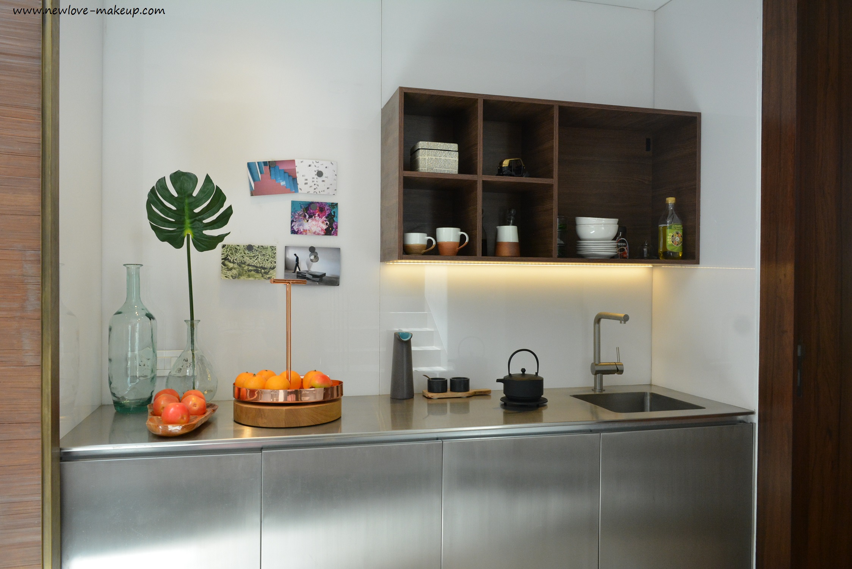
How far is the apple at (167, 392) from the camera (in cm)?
209.0
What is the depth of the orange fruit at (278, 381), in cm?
197.6
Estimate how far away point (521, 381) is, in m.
2.300
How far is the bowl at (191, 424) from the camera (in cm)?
196.9
